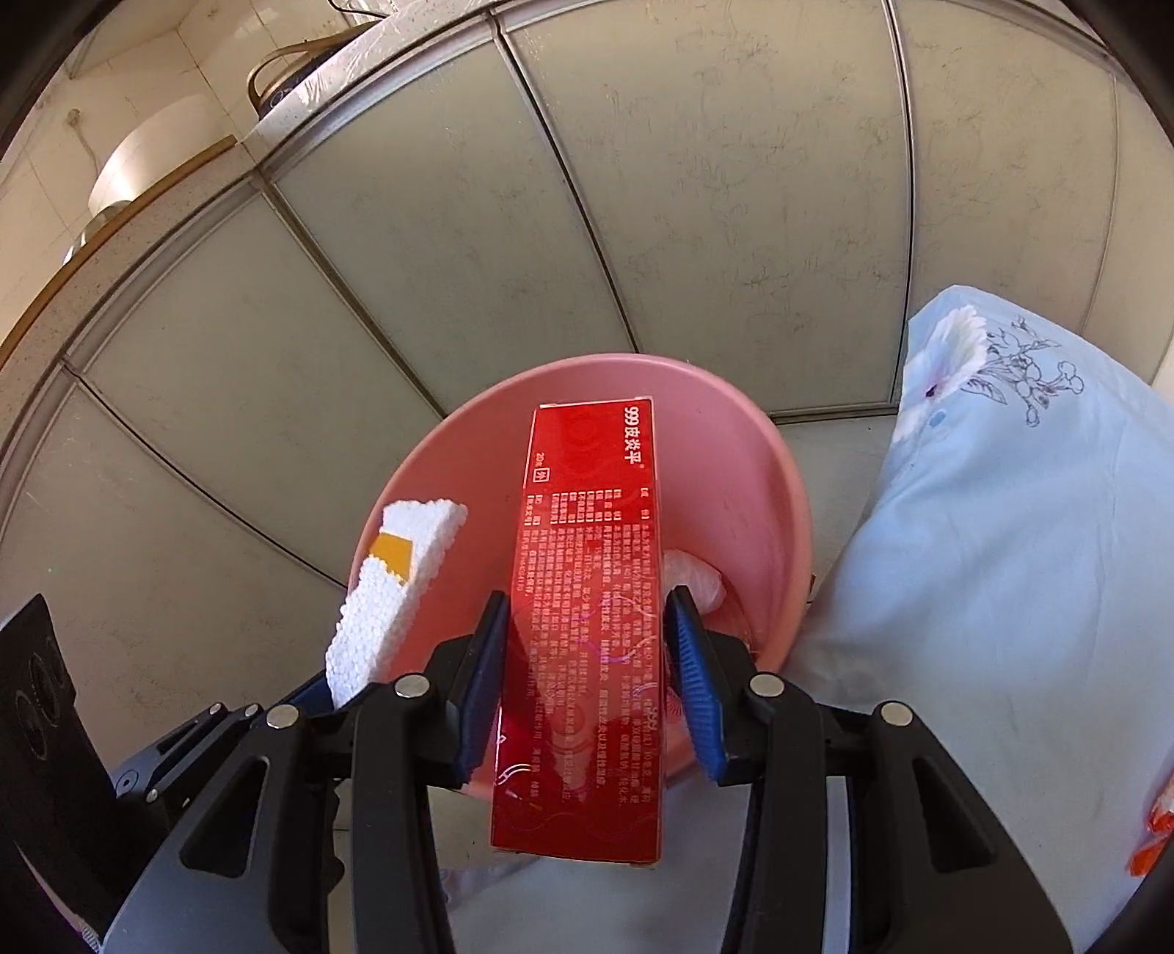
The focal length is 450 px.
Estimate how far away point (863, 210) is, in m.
0.380
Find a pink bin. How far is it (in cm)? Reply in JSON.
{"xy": [731, 485], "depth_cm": 22.8}
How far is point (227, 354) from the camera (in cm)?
39.3
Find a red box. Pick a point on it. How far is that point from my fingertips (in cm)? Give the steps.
Where the fingertips would meet: at (592, 608), depth ≈ 12.9 cm
Red box: at (577, 787), depth ≈ 8.8 cm
Forward = object depth - fingertip depth = 8.8 - 12.9 = -4.1 cm
Right of the fingertips ≈ -0.4 cm
Down from the fingertips ≈ 3.4 cm
Distance = √(forward² + right² + down²) = √((-4.1)² + (-0.4)² + 3.4²) = 5.3 cm
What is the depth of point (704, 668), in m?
0.085
